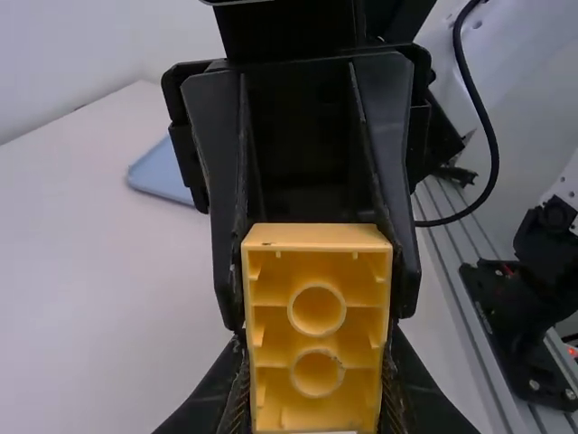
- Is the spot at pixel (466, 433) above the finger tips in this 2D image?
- No.
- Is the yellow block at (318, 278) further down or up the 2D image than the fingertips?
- Up.
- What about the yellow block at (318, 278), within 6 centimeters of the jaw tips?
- Yes.
